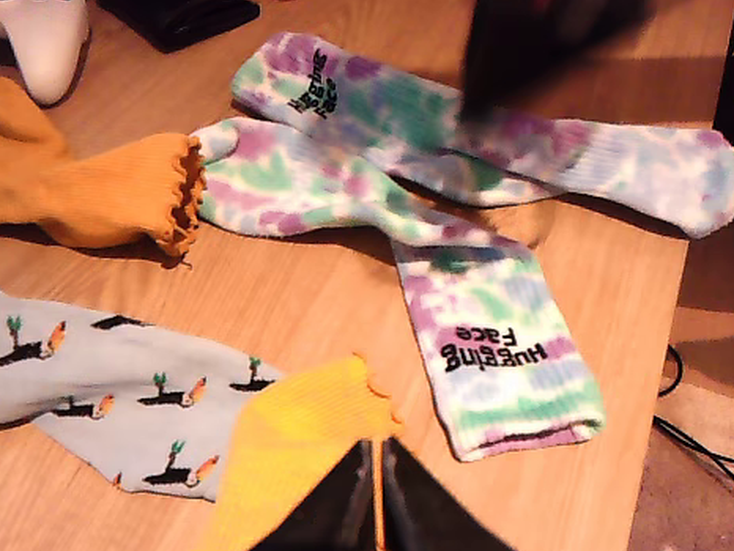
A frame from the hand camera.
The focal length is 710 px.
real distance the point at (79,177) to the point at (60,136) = 11 cm
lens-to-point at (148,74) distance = 51 cm
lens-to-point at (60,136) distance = 45 cm
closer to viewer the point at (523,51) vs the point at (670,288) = The point at (523,51)
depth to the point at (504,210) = 43 cm
